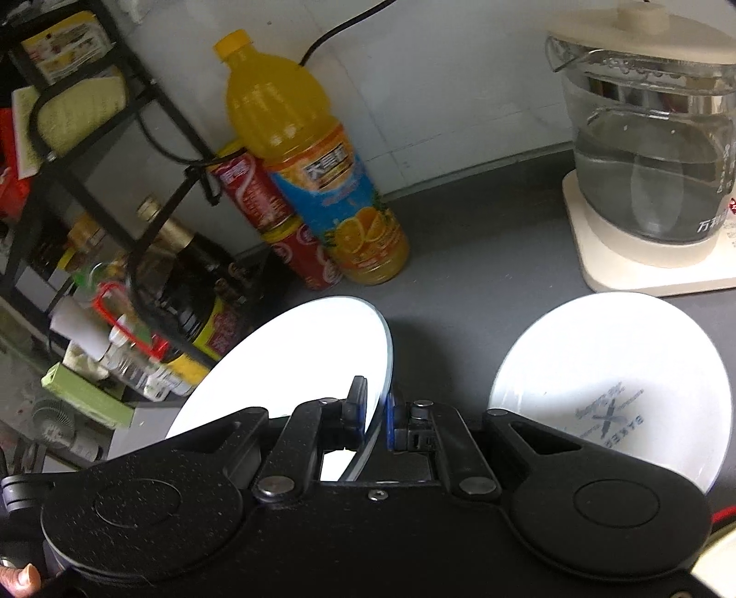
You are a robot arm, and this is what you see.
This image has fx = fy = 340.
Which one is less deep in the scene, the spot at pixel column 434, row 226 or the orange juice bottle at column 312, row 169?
orange juice bottle at column 312, row 169

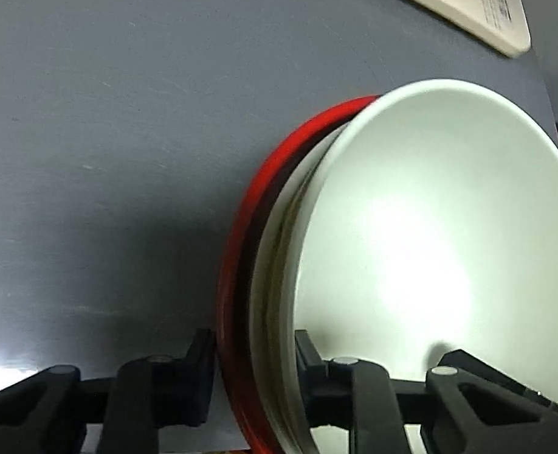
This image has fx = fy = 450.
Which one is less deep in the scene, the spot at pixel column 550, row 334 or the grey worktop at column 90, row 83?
spot at pixel column 550, row 334

